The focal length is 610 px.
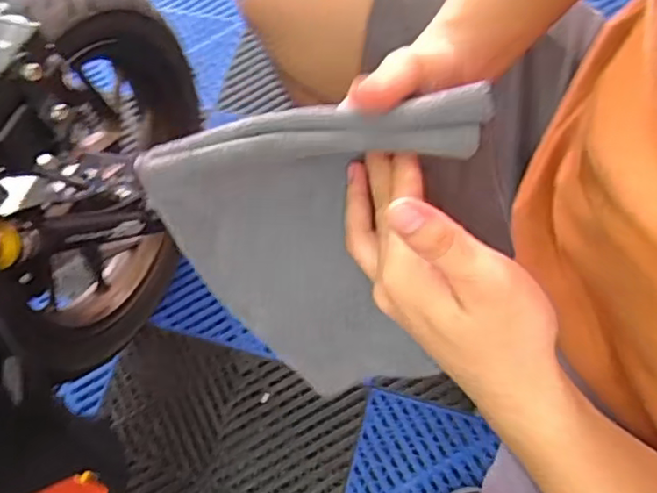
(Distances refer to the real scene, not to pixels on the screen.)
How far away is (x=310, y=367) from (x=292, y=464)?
537 millimetres

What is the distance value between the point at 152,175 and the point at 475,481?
0.677 m

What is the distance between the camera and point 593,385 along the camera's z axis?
0.435m

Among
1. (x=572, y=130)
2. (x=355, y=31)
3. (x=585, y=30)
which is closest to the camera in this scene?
(x=572, y=130)

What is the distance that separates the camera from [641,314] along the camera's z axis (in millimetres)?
382

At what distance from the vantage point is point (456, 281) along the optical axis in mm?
285

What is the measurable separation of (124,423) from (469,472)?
51.0cm

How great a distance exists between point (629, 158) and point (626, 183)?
0.044 ft

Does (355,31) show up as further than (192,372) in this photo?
No

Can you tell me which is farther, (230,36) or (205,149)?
(230,36)

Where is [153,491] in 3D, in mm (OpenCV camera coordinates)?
(-259, 362, 891)

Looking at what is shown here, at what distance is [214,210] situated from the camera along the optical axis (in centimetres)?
35.8

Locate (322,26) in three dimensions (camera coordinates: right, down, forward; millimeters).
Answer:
(-6, -205, 574)

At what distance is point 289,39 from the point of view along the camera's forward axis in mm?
581

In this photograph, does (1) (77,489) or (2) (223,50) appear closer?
(1) (77,489)

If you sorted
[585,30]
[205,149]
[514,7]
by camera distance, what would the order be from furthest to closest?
1. [585,30]
2. [514,7]
3. [205,149]

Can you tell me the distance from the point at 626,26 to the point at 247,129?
0.297 meters

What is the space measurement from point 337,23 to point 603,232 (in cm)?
31.5

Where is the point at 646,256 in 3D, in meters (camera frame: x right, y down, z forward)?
(0.178, 0.006, 0.357)

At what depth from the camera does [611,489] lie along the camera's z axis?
12.05 inches

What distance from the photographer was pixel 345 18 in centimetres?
56.9

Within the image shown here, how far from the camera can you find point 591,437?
1.012 feet

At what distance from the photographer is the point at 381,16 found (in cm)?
52.2
